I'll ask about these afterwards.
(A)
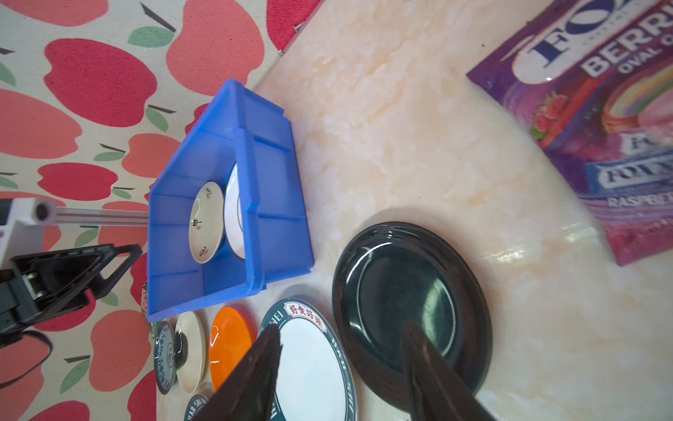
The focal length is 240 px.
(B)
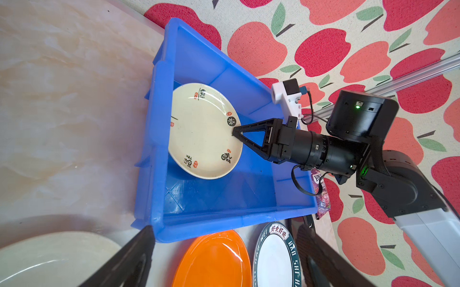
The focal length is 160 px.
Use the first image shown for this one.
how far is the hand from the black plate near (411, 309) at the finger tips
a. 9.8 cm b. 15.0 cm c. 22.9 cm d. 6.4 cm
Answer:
b
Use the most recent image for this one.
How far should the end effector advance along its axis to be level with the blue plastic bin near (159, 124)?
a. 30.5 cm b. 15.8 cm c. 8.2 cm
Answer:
c
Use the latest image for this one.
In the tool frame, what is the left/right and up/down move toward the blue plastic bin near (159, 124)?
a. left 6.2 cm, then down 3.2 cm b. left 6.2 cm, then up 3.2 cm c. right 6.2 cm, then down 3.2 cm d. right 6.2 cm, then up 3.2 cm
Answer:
b
